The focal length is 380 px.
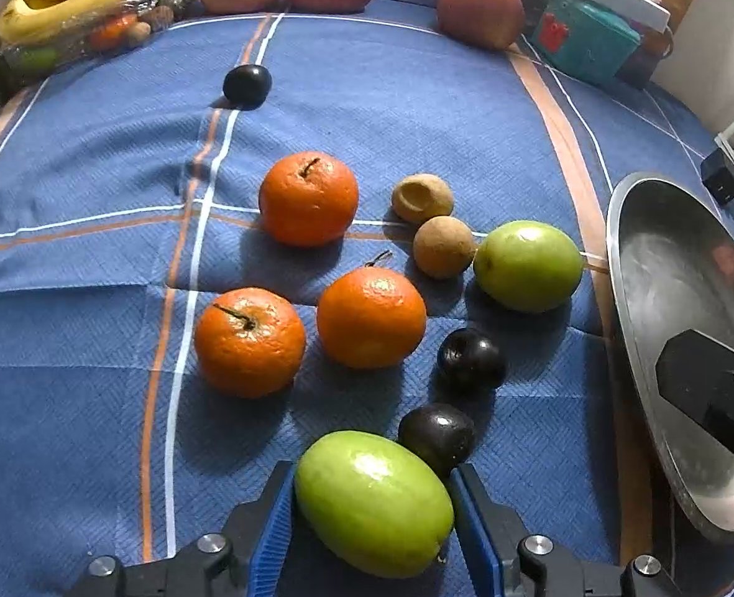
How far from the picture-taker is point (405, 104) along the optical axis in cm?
20.8

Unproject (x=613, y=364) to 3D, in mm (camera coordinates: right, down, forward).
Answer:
(122, 27, 159)

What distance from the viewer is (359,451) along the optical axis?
3.81 inches

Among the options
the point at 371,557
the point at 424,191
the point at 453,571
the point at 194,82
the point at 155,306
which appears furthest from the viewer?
the point at 194,82

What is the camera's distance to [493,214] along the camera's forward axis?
0.598 feet

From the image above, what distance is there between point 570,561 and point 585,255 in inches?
6.58

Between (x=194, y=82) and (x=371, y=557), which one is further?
(x=194, y=82)

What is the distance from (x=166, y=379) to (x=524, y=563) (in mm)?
130

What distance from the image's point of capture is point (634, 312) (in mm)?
178

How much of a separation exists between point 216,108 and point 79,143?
88mm

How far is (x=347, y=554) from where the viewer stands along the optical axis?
0.087 m

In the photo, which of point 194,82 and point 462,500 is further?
point 194,82

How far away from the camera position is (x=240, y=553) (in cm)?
6.4

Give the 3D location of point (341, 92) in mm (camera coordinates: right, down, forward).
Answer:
(-15, -126, 208)

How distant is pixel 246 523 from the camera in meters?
0.075

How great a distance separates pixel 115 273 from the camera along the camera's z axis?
0.457ft

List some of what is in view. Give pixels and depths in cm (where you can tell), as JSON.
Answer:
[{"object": "dark plum", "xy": [437, 438], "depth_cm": 11.7}, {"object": "teal box", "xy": [587, 37]}, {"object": "lone plum", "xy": [247, 86], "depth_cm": 18.5}, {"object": "green fruit", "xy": [373, 502], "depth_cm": 8.7}]

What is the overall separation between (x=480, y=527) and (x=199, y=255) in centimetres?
13.9
